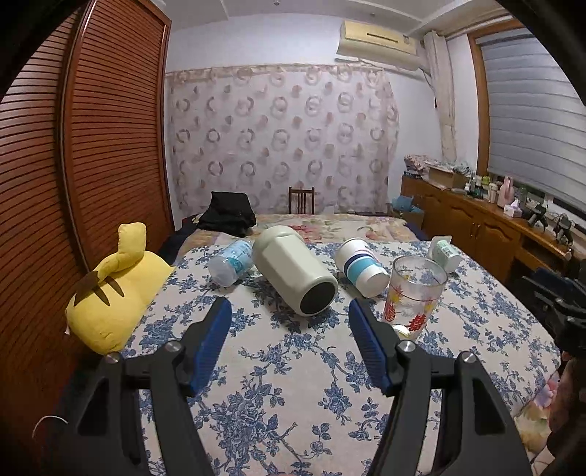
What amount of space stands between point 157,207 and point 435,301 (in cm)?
125.7

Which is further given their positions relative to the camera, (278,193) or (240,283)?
(278,193)

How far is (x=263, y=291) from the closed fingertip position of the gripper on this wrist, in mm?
224

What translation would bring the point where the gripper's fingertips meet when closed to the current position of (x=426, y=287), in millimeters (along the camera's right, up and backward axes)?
(127, -6, -50)

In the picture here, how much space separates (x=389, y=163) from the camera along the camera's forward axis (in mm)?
2010

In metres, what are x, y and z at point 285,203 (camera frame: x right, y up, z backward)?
(-0.056, 0.380, -2.152)

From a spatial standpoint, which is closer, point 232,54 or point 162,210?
point 162,210

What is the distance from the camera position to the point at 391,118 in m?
1.82

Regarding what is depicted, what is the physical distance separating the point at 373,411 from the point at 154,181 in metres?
1.27

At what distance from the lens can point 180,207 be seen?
6.861 ft

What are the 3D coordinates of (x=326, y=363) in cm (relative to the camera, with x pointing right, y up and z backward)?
(3.9, -13.3, -22.2)

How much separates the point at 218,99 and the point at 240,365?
216.4 centimetres

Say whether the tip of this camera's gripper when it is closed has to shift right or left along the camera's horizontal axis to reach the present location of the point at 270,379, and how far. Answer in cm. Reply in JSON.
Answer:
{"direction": "left", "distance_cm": 2.2}

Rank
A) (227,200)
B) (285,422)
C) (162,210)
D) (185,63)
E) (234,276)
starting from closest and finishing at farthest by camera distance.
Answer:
(285,422), (234,276), (162,210), (227,200), (185,63)

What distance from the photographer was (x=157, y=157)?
101.2cm

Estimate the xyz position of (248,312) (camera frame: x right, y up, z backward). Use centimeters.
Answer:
(-6.0, -9.7, -29.9)

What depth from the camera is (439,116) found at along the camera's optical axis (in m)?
1.57

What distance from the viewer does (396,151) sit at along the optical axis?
197.8 cm

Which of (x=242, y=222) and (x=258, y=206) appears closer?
(x=242, y=222)

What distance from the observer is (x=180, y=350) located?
0.225 ft

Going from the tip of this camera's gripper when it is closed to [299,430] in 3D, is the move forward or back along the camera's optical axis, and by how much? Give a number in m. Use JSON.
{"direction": "forward", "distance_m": 0.019}

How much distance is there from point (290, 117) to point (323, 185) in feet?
2.37

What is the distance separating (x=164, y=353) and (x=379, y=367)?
0.259 ft

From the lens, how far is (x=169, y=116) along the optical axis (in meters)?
1.69

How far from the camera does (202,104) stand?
5.543ft

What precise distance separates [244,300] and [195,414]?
0.618ft

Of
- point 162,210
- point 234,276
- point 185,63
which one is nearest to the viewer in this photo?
point 234,276
